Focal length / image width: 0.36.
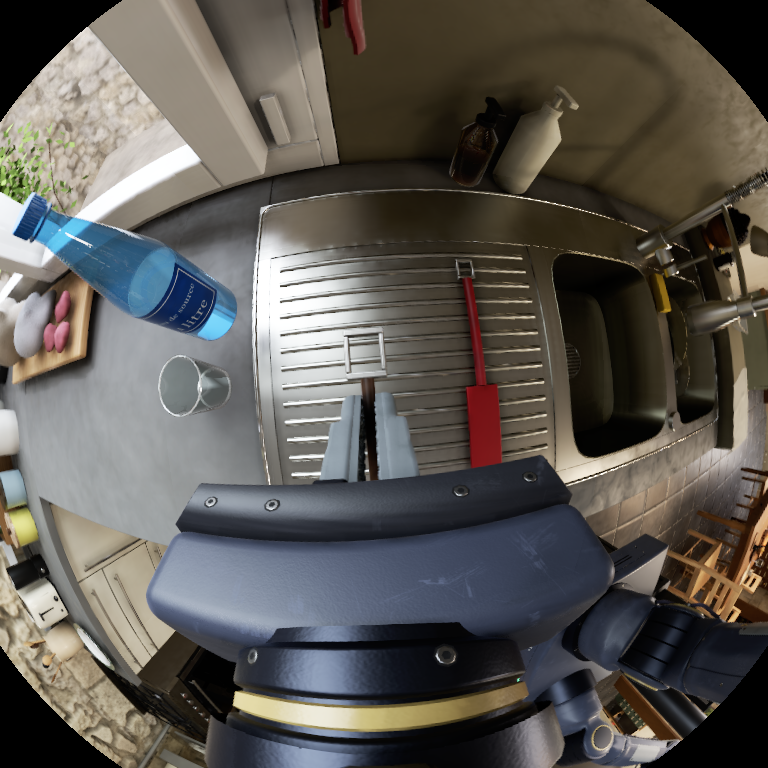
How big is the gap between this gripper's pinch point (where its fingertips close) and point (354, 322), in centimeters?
21.1

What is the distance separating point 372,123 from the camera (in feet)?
0.919

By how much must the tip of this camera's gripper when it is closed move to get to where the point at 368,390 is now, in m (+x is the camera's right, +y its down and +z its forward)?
(-0.001, -0.011, -0.004)

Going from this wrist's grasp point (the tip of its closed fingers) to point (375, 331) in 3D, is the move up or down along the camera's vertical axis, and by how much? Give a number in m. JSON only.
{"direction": "up", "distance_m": 0.046}

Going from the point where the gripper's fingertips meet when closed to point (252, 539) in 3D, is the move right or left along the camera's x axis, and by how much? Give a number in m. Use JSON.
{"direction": "left", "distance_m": 0.025}

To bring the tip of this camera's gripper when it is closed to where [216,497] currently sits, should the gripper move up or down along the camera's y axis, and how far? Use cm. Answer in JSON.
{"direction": "down", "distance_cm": 1.9}

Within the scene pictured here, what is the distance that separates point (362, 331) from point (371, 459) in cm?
7.4

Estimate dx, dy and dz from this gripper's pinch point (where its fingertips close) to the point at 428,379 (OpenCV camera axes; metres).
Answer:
(0.064, -0.020, 0.187)

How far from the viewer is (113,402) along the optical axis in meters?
0.340

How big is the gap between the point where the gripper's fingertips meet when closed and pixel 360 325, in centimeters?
20.7

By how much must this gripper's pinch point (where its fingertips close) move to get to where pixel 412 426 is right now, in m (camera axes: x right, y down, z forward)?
(0.044, 0.039, 0.185)

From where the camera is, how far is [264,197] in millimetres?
358

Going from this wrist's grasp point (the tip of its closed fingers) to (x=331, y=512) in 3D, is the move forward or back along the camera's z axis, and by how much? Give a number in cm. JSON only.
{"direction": "back", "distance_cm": 9.9}

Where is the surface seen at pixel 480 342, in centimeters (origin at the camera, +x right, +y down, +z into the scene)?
(12.3, -5.3, 34.0)

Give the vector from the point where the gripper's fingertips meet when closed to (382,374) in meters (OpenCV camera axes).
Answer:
(0.007, -0.020, -0.003)

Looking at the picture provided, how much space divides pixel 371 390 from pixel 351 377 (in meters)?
0.014

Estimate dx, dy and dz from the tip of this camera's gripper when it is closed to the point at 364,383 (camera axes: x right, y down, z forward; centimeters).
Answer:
(-0.3, -1.5, -0.4)

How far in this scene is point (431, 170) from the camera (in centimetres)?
36.3

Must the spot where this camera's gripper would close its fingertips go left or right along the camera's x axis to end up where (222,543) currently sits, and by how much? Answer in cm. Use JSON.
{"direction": "left", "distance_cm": 3.1}
